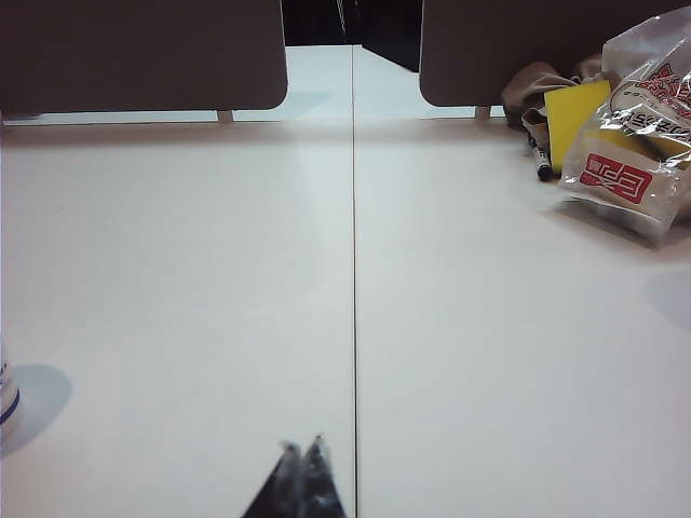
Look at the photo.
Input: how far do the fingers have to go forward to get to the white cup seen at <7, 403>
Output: approximately 12.6 centimetres
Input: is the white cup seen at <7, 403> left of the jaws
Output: yes
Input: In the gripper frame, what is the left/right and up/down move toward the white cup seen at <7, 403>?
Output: 18.7 centimetres to the left; 13.2 centimetres down
